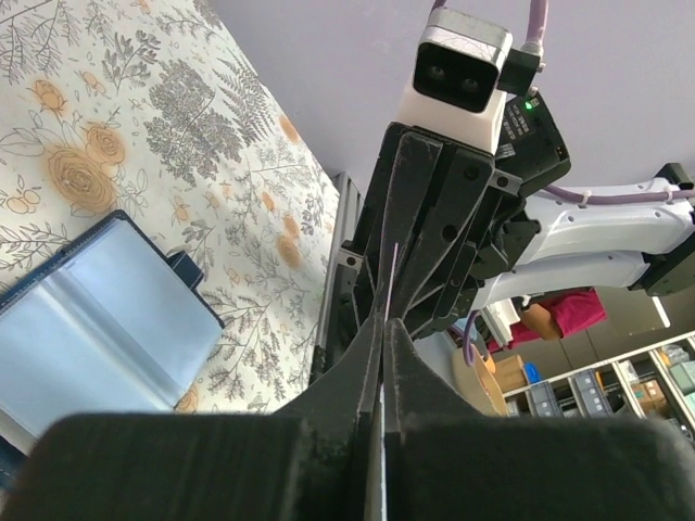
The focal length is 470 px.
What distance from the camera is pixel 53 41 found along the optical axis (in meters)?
0.32

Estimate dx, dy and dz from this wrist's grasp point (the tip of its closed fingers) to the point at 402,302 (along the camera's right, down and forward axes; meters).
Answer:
(0.015, 0.000, 0.075)

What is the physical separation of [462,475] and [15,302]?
241mm

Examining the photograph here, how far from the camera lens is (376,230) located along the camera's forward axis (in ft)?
0.85

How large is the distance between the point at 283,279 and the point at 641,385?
4.25 meters

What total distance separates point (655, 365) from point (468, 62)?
447.8 cm

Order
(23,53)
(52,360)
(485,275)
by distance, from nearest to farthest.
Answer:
(52,360) → (23,53) → (485,275)

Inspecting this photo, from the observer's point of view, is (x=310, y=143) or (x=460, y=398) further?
(x=310, y=143)

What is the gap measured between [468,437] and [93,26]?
428mm

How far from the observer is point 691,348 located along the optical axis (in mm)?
3679

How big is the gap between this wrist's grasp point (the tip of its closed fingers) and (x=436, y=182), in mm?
118

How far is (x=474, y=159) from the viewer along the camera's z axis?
0.770 feet

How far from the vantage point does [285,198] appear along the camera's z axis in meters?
0.53

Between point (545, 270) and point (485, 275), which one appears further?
point (545, 270)

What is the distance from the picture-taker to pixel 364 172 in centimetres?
75.7

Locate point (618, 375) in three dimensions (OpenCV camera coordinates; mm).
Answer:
(2374, 1005, 3854)

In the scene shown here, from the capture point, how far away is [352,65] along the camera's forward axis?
25.52 inches

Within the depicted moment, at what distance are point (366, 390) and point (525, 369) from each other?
188.99 inches

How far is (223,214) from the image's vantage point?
0.41 metres

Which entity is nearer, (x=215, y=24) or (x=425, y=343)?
(x=215, y=24)

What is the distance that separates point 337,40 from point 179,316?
1.565 feet

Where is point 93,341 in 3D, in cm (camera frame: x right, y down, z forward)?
(-12.5, 4.0, 24.2)

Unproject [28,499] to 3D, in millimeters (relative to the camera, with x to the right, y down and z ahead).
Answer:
(-20, 15, 31)

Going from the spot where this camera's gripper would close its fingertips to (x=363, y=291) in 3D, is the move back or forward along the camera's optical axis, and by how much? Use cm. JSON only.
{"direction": "forward", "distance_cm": 12.2}

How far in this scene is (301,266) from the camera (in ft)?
1.64

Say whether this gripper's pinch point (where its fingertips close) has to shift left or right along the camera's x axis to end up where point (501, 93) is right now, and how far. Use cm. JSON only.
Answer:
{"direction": "right", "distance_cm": 7.3}

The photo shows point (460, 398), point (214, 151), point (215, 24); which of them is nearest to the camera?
point (460, 398)
